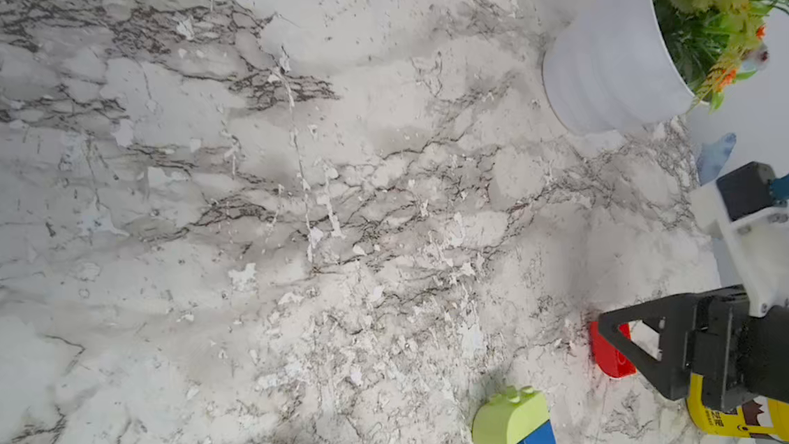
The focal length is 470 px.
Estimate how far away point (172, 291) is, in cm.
22.8
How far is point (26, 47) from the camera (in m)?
0.208
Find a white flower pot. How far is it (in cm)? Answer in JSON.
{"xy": [614, 84], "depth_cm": 39.2}
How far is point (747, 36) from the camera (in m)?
0.350
